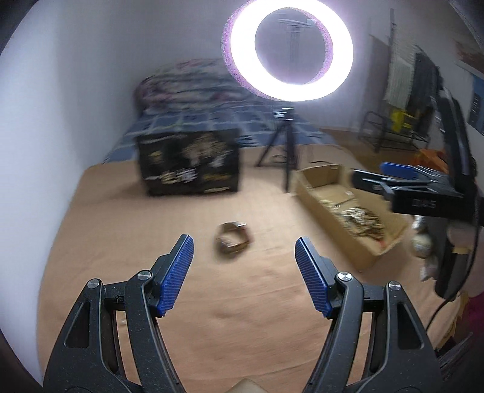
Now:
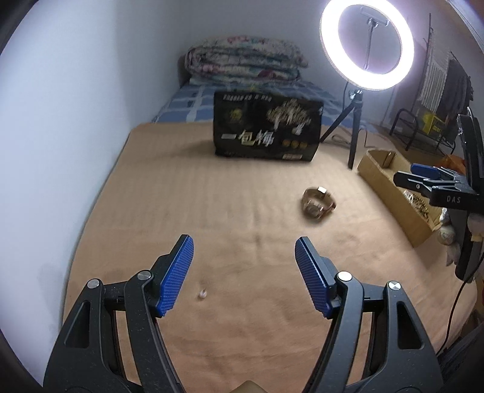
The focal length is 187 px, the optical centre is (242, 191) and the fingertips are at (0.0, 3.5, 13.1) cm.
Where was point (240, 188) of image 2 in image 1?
[161, 228]
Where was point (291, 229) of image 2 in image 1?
[201, 267]
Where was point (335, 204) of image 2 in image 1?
[250, 239]
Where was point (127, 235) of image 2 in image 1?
[75, 271]
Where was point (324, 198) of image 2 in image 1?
[241, 231]
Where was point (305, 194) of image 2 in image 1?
[218, 230]
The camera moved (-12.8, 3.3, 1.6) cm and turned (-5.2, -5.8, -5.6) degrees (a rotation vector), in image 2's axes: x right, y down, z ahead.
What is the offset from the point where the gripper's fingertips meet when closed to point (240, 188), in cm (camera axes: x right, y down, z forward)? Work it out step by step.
Match in image 1: (161, 228)
Lens distortion: too large to triangulate
Estimated depth: about 34.8 cm
Right of the camera: about -0.4 cm
Down from the camera: about -0.4 cm
From the fingertips = (right, down, depth) - fingertips = (-0.4, -0.4, 34.8) - (0.0, 3.5, 13.1) = (-0.4, -3.9, 21.7) cm
Between the fingers? no
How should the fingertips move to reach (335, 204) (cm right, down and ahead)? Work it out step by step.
Match in image 1: (250, 239)
Lens distortion: too large to triangulate
Estimated depth: about 31.1 cm
Right of the camera: about 16.9 cm
Down from the camera: about 2.5 cm
From the fingertips = (right, down, depth) - fingertips = (16.9, 2.5, 31.1) - (0.0, 3.5, 13.1) = (16.9, -1.0, 18.0) cm
Between the fingers? no
